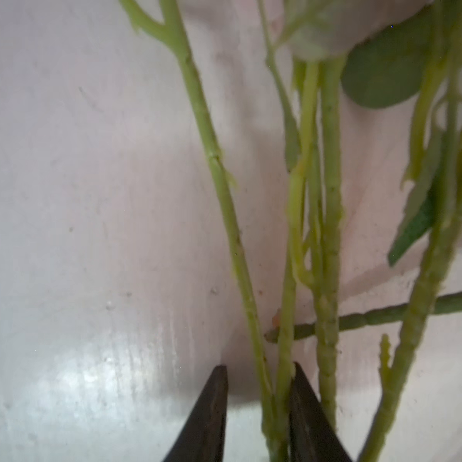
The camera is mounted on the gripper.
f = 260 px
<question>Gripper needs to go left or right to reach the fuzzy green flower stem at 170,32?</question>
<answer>left</answer>
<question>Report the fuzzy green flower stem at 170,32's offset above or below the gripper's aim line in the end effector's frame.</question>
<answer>10.3cm up</answer>
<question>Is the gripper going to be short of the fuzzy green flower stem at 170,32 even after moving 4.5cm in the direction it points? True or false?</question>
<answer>false</answer>
